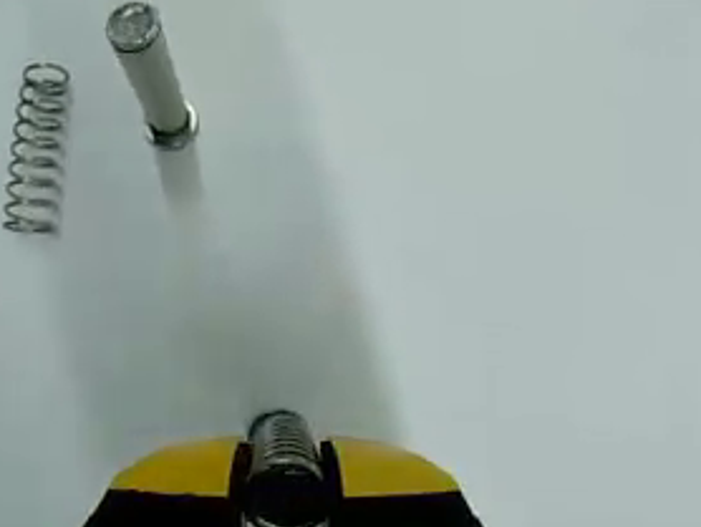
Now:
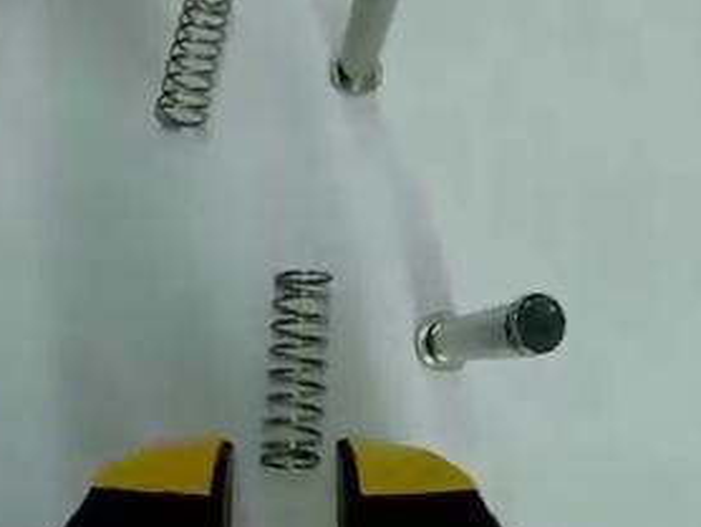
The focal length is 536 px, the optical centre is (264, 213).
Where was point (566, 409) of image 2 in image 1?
[307, 174]
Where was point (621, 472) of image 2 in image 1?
[391, 247]
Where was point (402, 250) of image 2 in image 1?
hidden
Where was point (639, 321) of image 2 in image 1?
[397, 95]
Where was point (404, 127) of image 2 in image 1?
out of view
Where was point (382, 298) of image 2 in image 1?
[117, 82]
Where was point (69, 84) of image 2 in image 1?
out of view
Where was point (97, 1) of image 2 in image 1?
out of view
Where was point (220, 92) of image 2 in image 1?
out of view
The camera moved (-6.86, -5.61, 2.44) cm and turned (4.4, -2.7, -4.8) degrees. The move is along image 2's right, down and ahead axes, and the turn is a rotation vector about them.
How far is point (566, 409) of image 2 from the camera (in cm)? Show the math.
In image 1: (307, 174)
Lens distortion: too large to triangulate
Depth ≈ 13.2 cm
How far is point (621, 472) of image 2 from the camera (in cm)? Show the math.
In image 1: (391, 247)
Lens distortion: too large to triangulate
Depth ≈ 12.5 cm
